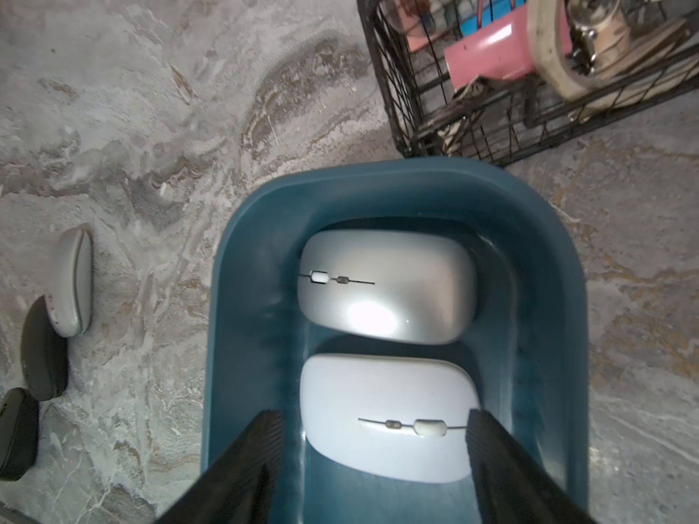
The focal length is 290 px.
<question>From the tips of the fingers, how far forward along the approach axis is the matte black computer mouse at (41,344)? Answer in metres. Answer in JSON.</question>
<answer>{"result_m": 0.179}</answer>
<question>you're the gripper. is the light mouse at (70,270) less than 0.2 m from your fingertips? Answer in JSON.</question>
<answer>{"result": false}</answer>
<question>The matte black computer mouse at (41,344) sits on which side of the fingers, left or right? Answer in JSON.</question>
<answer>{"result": "left"}</answer>
